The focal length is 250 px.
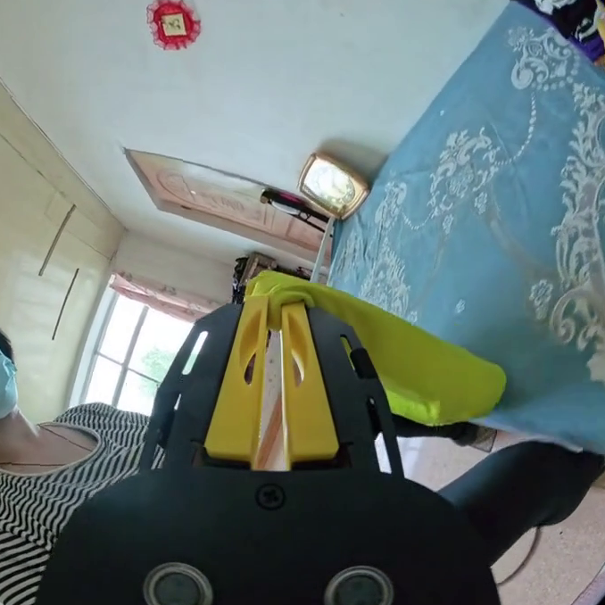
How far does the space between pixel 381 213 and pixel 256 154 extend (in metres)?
0.91

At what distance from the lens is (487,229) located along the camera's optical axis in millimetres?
434

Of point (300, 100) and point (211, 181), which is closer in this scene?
point (300, 100)

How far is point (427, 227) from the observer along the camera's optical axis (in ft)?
2.22

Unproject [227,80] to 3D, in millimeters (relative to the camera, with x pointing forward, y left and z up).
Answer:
(869, 321, 1052)

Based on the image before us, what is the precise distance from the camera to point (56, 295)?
2371 mm

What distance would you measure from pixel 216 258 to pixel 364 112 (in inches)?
125.37

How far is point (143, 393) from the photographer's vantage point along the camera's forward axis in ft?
11.21

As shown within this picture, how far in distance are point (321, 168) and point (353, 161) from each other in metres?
0.18

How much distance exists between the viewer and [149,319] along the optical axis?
140.06 inches

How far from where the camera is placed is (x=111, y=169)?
1851 millimetres

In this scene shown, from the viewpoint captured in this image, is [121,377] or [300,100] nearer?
[300,100]

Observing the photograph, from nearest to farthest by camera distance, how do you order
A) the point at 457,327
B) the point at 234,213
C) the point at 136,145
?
the point at 457,327 → the point at 136,145 → the point at 234,213

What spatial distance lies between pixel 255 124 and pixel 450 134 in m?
1.00

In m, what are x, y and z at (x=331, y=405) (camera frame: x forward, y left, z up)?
(0.071, -0.009, -0.031)

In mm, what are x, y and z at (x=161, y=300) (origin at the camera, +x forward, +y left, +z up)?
(3440, 2166, 38)

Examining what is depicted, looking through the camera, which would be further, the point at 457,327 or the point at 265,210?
the point at 265,210

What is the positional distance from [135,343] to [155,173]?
9.329ft

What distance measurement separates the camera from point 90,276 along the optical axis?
297.8 centimetres

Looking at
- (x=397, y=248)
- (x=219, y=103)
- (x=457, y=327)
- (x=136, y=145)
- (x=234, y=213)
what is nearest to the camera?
(x=457, y=327)

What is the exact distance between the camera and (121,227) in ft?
10.85

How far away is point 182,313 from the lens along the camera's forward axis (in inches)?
136.80

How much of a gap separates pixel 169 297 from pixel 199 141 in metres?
2.66
